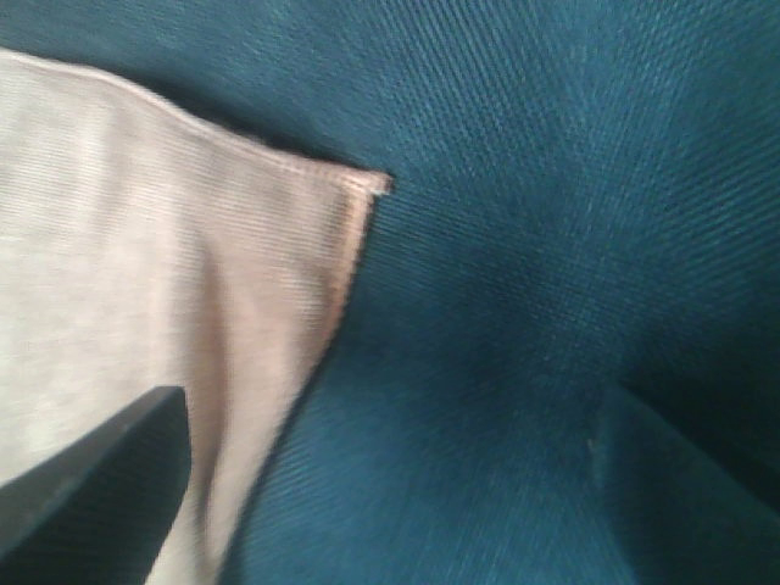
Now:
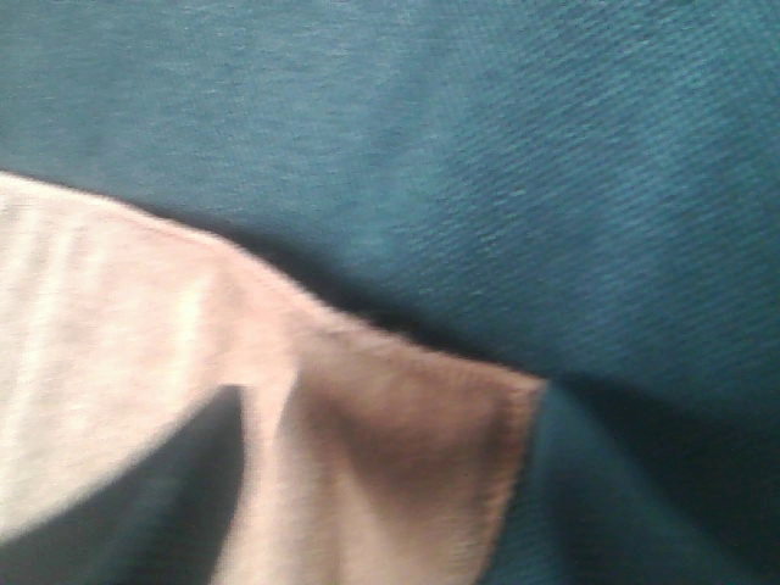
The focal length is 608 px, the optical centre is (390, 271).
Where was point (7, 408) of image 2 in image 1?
out of view
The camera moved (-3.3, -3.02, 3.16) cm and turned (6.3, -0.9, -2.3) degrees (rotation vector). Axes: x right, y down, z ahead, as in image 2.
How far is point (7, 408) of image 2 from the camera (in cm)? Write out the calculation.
In image 1: out of view, so can't triangulate
Depth ≈ 17.1 cm
